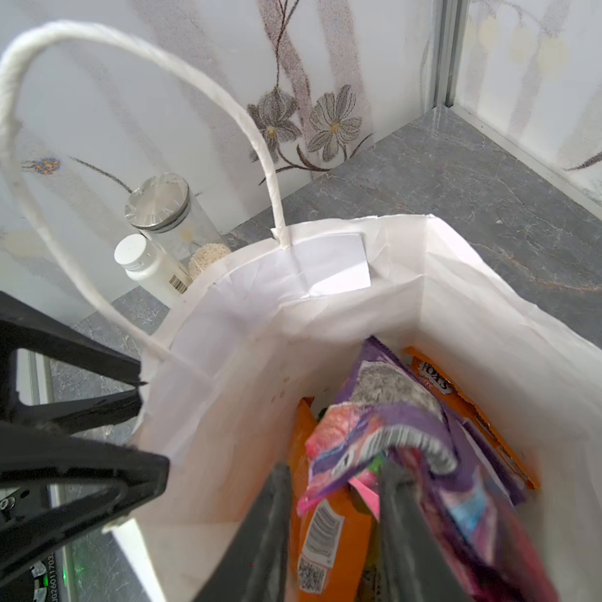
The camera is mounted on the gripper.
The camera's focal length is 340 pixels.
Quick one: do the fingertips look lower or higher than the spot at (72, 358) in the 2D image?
Lower.
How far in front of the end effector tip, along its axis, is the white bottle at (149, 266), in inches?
12.3 inches.
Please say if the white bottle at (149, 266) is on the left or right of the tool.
Left.
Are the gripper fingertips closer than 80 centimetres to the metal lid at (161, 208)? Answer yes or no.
Yes.
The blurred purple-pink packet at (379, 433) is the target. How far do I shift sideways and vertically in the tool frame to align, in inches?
1.0 inches to the right / 1.8 inches down.
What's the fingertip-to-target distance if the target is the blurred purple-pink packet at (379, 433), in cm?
7.6 centimetres.
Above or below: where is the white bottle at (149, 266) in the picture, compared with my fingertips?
Above.
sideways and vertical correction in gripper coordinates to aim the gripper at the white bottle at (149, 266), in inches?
8.3 inches to the left / 2.8 inches down.
